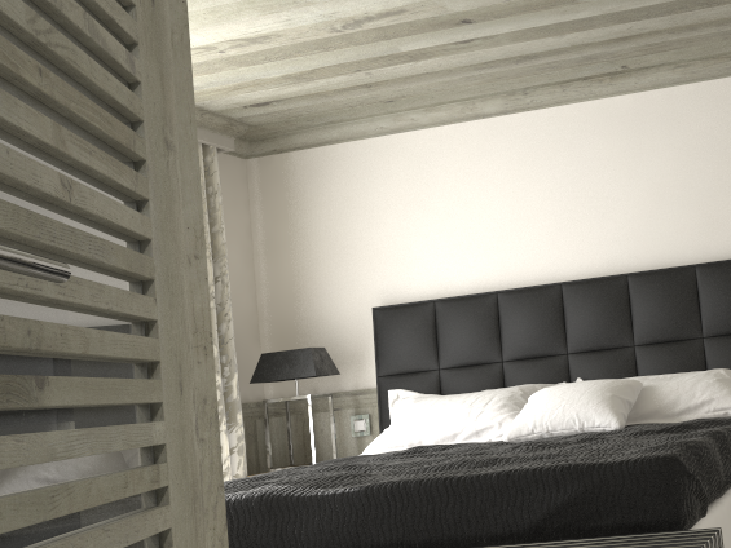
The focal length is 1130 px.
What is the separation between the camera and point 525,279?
671 cm

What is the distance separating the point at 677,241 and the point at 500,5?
1.94 metres

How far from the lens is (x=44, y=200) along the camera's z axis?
1570mm

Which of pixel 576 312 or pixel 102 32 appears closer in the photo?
pixel 102 32

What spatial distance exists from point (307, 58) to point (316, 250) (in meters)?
1.76

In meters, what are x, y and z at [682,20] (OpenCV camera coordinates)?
(1.57, -1.28, 5.47)

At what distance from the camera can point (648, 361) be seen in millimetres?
6200

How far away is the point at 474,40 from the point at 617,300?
5.65 feet

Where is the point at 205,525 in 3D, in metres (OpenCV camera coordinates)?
(-0.27, 0.44, 2.10)

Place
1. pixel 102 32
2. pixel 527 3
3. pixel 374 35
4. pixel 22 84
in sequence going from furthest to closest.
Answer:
pixel 374 35 → pixel 527 3 → pixel 102 32 → pixel 22 84

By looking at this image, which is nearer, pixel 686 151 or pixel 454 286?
pixel 686 151

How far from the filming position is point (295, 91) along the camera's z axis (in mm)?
6415

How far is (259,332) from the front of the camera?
7467 mm

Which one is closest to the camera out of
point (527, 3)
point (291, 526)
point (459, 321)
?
point (291, 526)

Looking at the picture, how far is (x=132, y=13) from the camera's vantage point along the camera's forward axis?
1998mm

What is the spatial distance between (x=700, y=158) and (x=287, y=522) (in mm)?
3479

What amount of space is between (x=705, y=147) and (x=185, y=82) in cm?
462

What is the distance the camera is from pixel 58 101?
1.59 metres

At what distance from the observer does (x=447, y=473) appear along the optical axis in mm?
3866

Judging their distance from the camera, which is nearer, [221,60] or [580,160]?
[221,60]

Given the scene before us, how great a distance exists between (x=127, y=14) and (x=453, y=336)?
16.2 ft

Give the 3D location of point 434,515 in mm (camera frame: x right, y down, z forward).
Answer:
(224, 789, 3760)

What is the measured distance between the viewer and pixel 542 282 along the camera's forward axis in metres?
6.66
